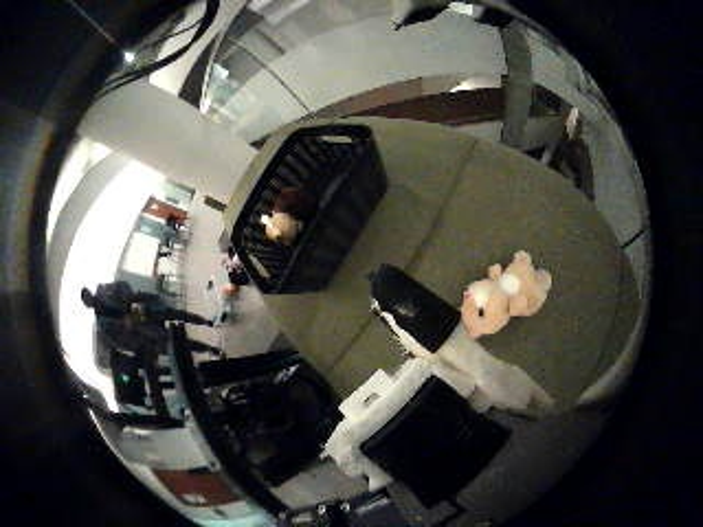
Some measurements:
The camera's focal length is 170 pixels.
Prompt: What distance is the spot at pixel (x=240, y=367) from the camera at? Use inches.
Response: 11.8 inches

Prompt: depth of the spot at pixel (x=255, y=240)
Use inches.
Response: 18.2 inches

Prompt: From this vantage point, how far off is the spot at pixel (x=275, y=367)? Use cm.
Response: 38.2 centimeters

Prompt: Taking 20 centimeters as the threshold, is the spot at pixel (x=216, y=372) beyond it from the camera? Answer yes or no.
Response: yes

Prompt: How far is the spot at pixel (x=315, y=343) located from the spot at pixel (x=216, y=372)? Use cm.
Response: 24.6 centimeters

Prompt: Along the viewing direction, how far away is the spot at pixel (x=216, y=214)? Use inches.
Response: 106.8 inches

